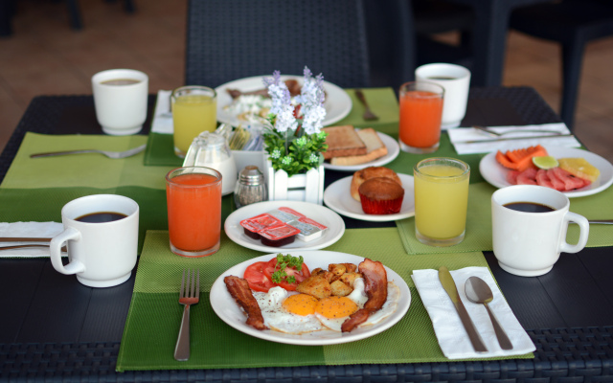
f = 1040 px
[request] Distance to the butter knife at <512, 138> exceeds distance to the green fabric mat at <261, 351> by how much? Answer in m. Leave out the unit.
[reply] 0.49
[request] which one closer to camera, the breakfast plate at <316, 337> or the stainless steel fork at <95, 151>?
[reply] breakfast plate
[request] Say the depth of the white folded napkin at <509, 144>. Answer in m. Leave out the unit.
[reply] 1.67
[request] By how much does the camera's distance to the point at <551, 123> exceed its distance to the point at <509, 286>? Answer in m. Leave out the unit.
[reply] 0.45
[request] which one is more distant the point at <478, 103> or the point at <261, 281>
[reply] point at <478, 103>
